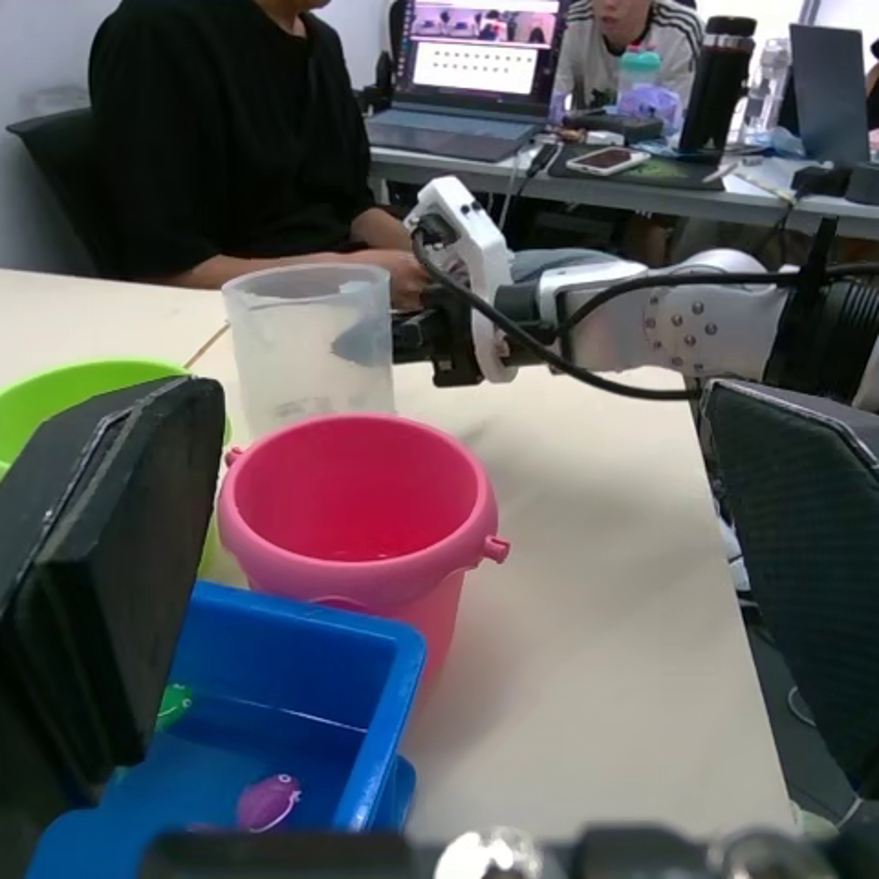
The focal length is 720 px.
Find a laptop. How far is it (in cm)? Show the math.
Pixel: (477, 65)
Edge pixels: (397, 63), (551, 85)
Size in pixels = sqrt((551 - 397)^2 + (85 - 63)^2) = 156 px
True size: about 29.3 cm
Depth = focal length * true size / size in pixels = 720 * 29.3 / 156 = 135.2 cm
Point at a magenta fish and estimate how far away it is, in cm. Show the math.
Pixel: (270, 801)
Edge pixels: (237, 819), (299, 788)
Size in pixels = sqrt((299 - 237)^2 + (819 - 788)^2) = 69 px
True size: about 2.4 cm
Depth = focal length * true size / size in pixels = 720 * 2.4 / 69 = 25.0 cm
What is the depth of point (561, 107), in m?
1.380
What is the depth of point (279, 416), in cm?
41.3
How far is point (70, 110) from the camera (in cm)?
88.2
